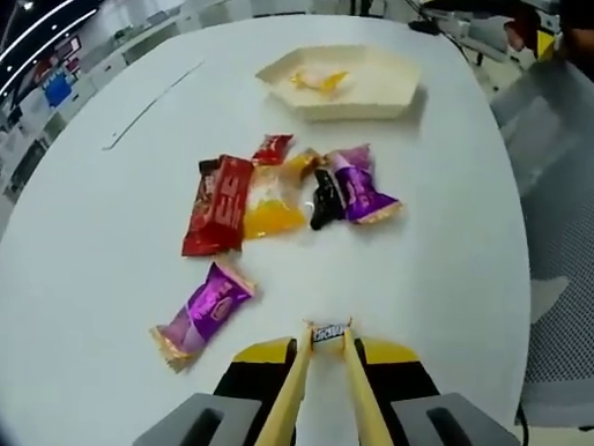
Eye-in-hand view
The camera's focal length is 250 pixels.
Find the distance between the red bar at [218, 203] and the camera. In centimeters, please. 18.0 cm
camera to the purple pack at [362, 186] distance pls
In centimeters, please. 17.5 cm
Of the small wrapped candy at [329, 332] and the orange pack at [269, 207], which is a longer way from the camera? The orange pack
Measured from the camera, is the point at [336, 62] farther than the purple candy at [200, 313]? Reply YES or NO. YES
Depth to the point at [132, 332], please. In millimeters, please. 158 mm
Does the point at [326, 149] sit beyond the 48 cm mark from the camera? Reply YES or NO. NO
